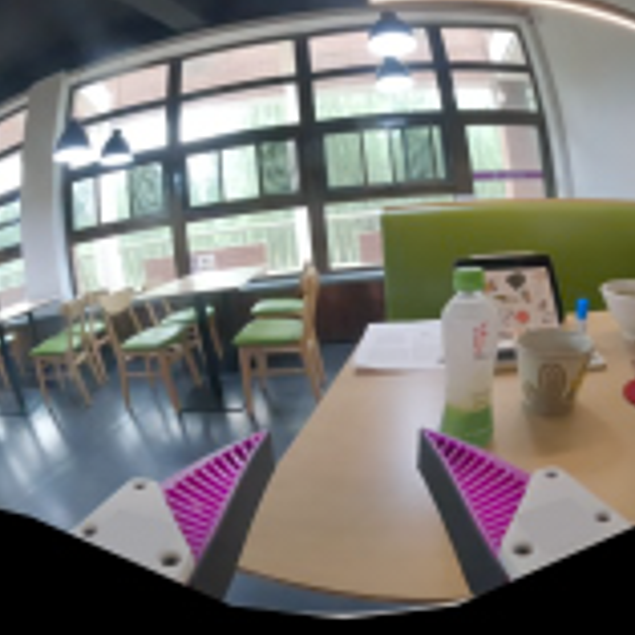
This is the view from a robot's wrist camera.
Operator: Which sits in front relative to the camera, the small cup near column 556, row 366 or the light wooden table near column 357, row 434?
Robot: the small cup
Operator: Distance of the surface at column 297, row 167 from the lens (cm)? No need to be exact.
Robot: 309 centimetres
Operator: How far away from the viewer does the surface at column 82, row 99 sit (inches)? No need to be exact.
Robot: 109 inches
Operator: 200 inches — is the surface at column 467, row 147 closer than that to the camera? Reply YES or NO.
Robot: YES
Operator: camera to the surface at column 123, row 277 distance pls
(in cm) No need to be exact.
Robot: 336 centimetres
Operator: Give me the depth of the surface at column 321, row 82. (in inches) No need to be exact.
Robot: 113 inches
